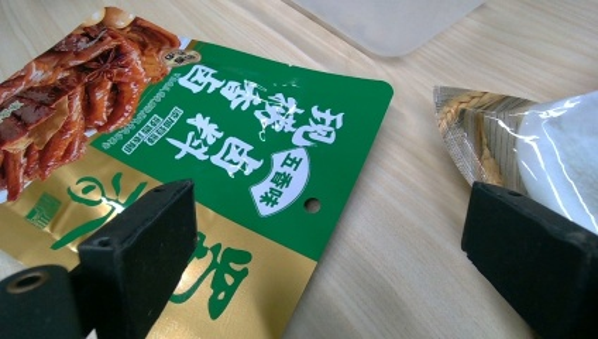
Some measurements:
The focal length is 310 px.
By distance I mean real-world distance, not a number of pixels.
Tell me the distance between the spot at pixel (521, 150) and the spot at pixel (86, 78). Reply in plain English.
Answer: The Euclidean distance from the spot at pixel (521, 150) to the spot at pixel (86, 78) measures 23.3 cm.
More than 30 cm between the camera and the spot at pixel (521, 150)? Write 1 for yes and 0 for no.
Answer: 0
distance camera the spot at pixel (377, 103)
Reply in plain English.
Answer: The distance from the camera to the spot at pixel (377, 103) is 16.8 cm.
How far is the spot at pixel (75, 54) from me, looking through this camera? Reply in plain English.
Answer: Relative to the camera, the spot at pixel (75, 54) sits at a depth of 19.9 cm.
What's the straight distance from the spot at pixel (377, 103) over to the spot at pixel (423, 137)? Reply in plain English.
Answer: A string stretched from the spot at pixel (377, 103) to the spot at pixel (423, 137) would measure 3.3 cm.
